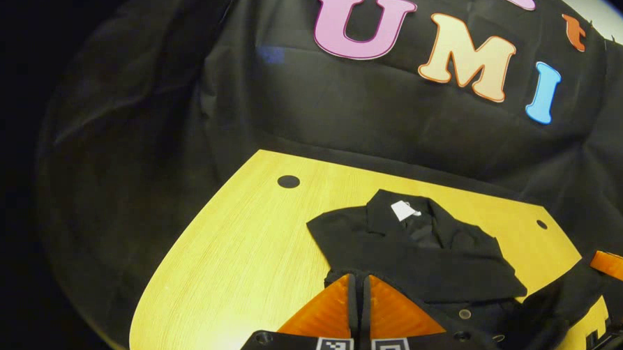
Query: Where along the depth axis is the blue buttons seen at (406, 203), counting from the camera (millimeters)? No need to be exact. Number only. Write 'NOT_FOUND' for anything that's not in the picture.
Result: NOT_FOUND
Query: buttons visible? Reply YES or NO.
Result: YES
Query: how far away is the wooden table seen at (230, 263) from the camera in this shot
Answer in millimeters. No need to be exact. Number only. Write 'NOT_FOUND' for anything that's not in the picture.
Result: 291
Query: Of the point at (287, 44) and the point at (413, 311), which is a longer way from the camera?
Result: point at (287, 44)
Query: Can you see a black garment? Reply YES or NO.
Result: YES
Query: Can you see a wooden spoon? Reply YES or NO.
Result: NO
